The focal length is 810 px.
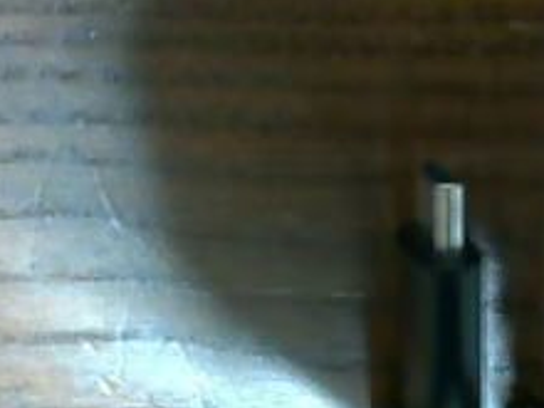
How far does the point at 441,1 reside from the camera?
0.225 ft

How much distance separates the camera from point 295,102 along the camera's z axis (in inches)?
2.99

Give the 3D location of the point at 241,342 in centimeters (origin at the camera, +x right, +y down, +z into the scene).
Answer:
(-0.3, 1.5, 9.2)

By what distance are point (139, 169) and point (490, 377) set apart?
0.044 m

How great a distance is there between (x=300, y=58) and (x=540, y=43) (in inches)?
0.86

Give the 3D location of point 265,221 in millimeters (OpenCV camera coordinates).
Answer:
(0, 2, 83)

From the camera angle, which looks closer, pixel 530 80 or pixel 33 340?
pixel 530 80

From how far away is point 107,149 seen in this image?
0.269 feet

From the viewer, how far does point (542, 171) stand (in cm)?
7.5

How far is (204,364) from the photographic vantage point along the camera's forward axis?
0.095 meters

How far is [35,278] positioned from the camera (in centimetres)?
9.2

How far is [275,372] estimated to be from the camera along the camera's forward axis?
94 mm

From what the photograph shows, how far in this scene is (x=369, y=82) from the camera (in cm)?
7.4

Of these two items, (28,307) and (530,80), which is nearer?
(530,80)

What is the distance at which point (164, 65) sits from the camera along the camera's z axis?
0.251 feet

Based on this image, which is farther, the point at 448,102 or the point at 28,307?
the point at 28,307

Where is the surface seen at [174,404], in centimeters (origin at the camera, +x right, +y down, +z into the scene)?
(-1.1, 2.3, 9.9)

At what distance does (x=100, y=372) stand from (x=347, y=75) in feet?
0.154

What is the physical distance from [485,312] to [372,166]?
0.84 inches
